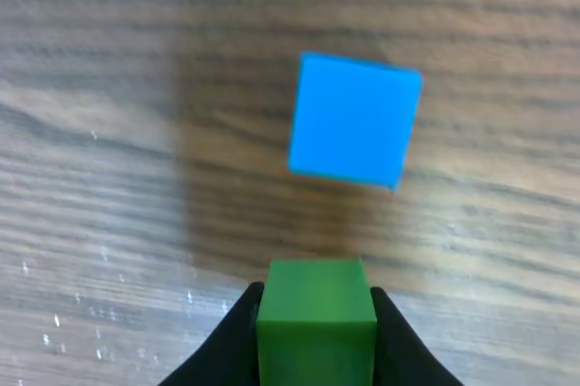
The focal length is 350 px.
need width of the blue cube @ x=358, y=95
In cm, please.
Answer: 2.7
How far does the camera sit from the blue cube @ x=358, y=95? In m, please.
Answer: 0.081
